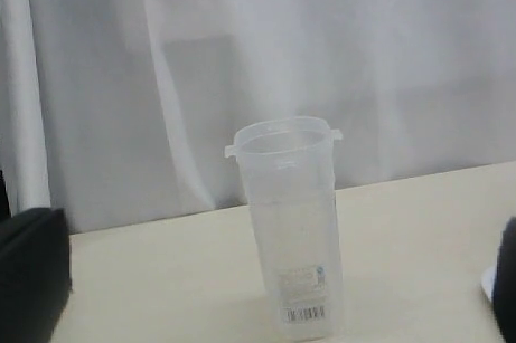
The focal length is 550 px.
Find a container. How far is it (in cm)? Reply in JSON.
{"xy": [291, 232], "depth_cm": 41.7}
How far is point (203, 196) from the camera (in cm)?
68.5
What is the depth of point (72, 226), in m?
0.678
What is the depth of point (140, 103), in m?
0.635
